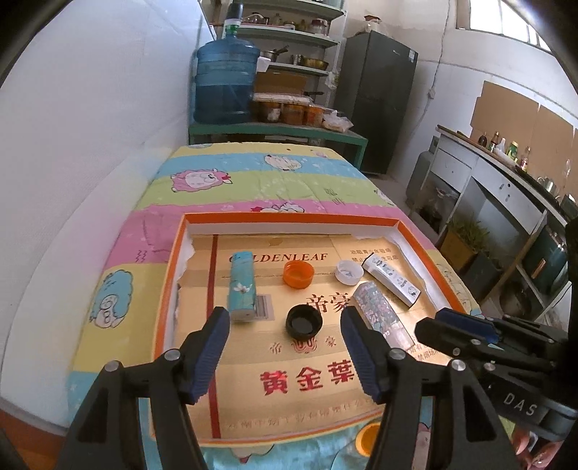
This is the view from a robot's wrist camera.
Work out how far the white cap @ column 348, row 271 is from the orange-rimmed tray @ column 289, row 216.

3.9 inches

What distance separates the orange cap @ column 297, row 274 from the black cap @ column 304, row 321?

2.1 inches

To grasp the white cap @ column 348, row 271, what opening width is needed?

1.2 inches

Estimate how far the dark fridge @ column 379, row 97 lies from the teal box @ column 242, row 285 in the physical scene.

83.5 inches

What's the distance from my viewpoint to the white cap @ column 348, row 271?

9.0 inches

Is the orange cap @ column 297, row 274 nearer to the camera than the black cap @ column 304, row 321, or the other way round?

The black cap

